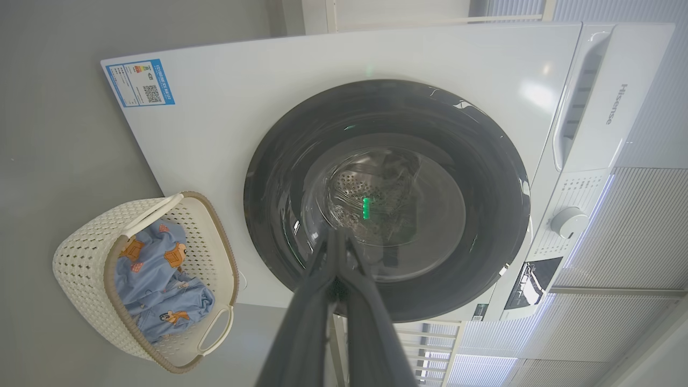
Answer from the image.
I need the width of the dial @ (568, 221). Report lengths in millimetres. Roughly 51 millimetres.
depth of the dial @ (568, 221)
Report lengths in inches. Roughly 16.3 inches.
